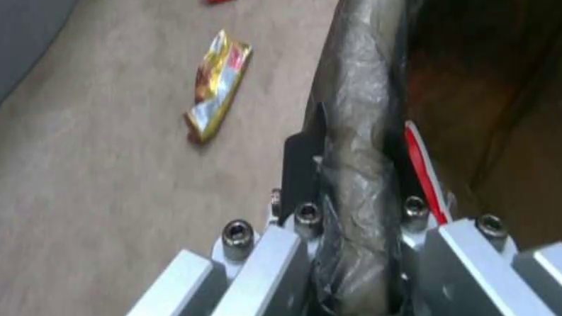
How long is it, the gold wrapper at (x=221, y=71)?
Around 17.2 centimeters long.
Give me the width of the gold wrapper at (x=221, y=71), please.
Something like 6.6 centimeters.
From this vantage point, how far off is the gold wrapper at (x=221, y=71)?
About 60.8 centimeters.
